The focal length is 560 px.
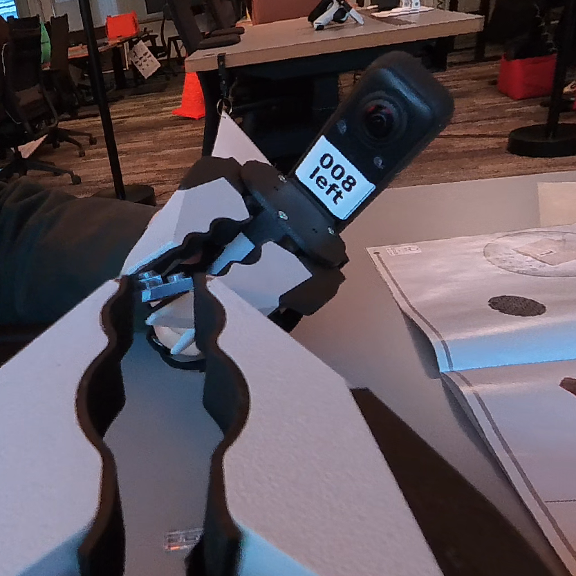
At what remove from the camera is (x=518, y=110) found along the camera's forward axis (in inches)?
161.32

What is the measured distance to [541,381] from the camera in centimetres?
33.2

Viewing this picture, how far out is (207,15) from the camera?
3.023 meters

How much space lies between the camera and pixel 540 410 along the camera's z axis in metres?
0.311

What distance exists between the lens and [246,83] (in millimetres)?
1829

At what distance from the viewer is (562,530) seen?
0.247 metres

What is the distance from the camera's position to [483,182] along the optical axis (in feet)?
2.150
